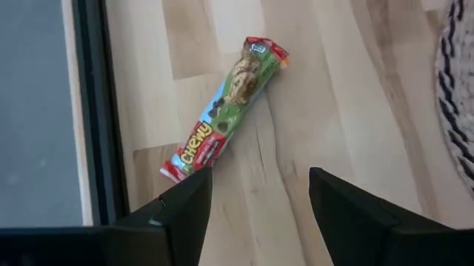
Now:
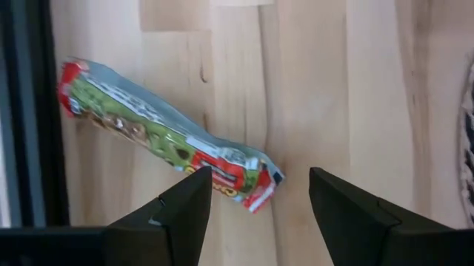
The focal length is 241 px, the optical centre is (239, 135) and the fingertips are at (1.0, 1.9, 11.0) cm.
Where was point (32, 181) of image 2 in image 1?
[107, 195]
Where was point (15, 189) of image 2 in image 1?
[96, 201]
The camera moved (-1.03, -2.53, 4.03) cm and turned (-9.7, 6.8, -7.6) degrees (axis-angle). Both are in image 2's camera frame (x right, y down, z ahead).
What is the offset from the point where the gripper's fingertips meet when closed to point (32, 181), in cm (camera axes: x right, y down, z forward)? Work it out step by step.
Same point in image 1: (107, 195)
Lens distortion: small
With the camera's turn undone = (107, 195) rotated by (9.7, -6.8, 7.6) degrees = (66, 135)
Shift in y = 135 - 181 = -46 px
Pixels from centre = 135 - 135 = 0 px
Depth = (focal length × move down - pixels from centre × move ahead) / shift = (241 × (-2.53) - 0 × 4.03) / (-46) = (-609.73 - 0) / (-46) = -609.73 / (-46) = 13.3 cm
Right of the camera ≈ -11.6 cm
Down from the camera ≈ 2.6 cm
Offset = (right, down, depth) - fingertips = (-11.6, 2.6, 13.3) - (1.0, 1.9, 11.0) = (-12.6, 0.7, 2.3) cm
Between the fingers? no
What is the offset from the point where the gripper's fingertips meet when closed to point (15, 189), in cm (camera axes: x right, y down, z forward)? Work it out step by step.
Same point in image 1: (96, 201)
Lens distortion: small
With the camera's turn undone = (96, 201) rotated by (9.7, -6.8, 7.6) degrees = (53, 140)
Shift in y = 140 - 189 = -49 px
Pixels from centre = 140 - 135 = 5 px
Depth = (focal length × move down - pixels from centre × move ahead) / shift = (241 × (-2.53) - 5 × 4.03) / (-49) = (-609.73 - 20.15) / (-49) = -629.88 / (-49) = 12.9 cm
Right of the camera ≈ -12.2 cm
Down from the camera ≈ 3.0 cm
Offset = (right, down, depth) - fingertips = (-12.2, 3.0, 12.9) - (1.0, 1.9, 11.0) = (-13.2, 1.1, 1.9) cm
Between the fingers? no
